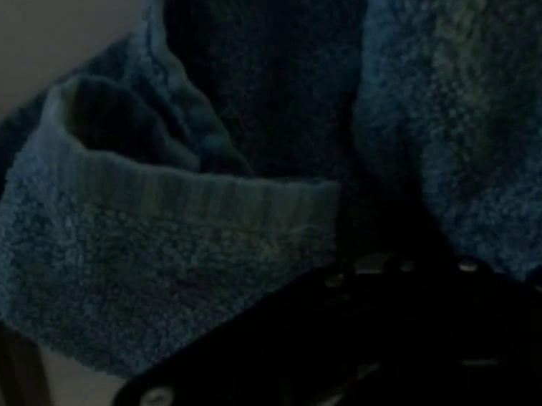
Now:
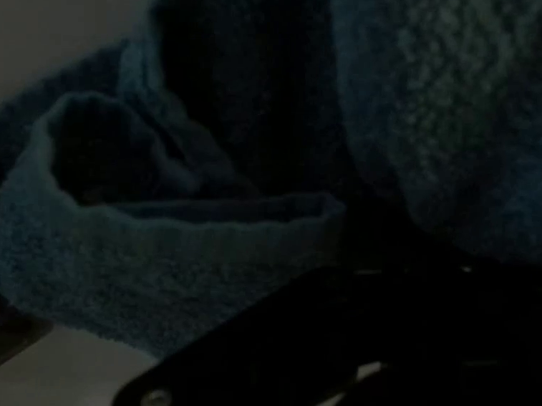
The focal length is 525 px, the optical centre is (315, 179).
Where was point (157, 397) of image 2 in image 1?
on the gripper
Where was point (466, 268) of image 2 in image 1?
on the gripper
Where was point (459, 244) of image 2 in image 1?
moved
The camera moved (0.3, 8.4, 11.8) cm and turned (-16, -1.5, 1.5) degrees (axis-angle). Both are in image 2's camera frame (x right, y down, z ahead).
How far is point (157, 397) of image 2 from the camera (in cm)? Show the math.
In image 1: it moves with the camera, so can't triangulate
Depth by eye ~ 8.6 cm
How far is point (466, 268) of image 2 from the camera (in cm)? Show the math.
In image 1: it moves with the camera, so can't triangulate
Depth by eye ~ 12.6 cm
